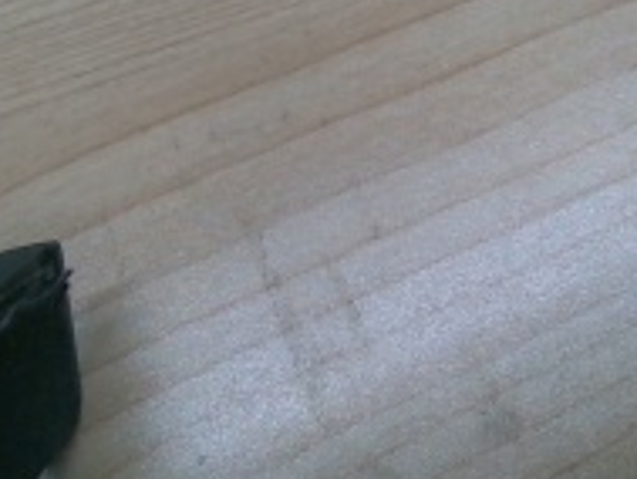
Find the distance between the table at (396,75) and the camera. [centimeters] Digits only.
11.5
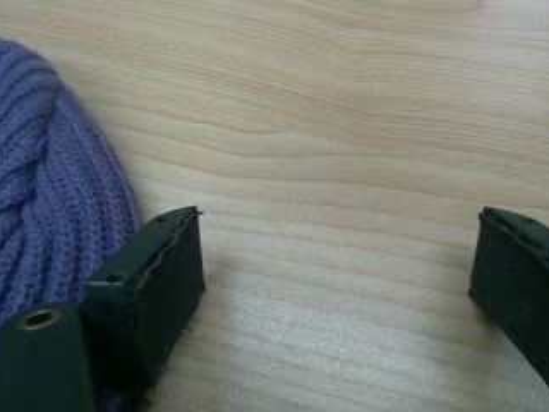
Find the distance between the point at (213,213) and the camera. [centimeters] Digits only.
11.4
